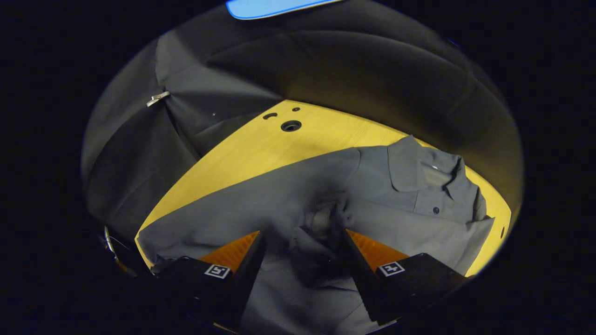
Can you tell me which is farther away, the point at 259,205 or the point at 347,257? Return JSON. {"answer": "point at 259,205"}
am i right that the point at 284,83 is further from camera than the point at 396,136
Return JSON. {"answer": true}
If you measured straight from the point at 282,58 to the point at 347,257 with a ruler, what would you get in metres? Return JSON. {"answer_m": 0.41}
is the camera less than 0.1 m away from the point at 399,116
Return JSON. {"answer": false}
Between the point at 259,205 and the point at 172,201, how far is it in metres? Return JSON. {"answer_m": 0.24}
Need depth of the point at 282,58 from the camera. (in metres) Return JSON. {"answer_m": 0.25}
